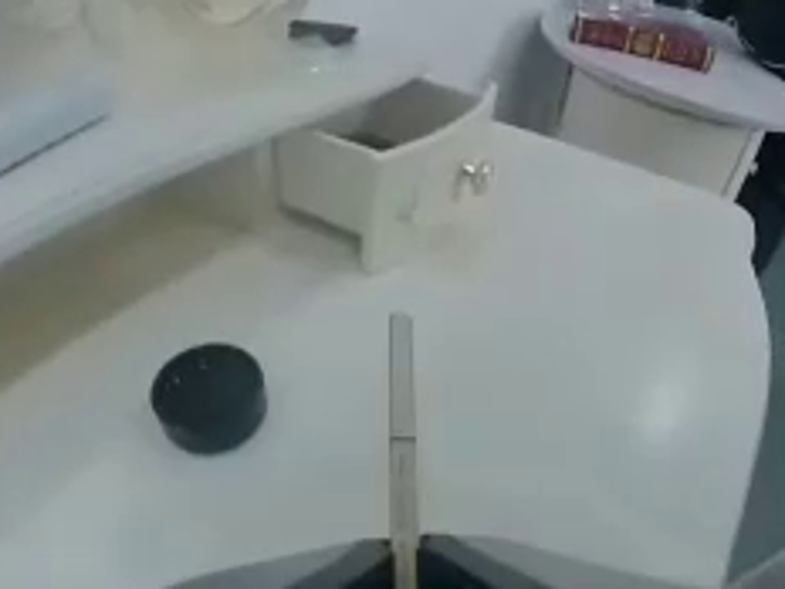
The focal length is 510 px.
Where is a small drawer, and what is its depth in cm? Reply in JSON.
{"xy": [387, 170], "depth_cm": 27.4}
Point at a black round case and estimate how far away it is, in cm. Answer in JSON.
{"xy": [204, 394], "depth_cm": 21.3}
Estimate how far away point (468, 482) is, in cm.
21.0
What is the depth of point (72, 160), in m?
0.216
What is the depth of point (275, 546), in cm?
18.3
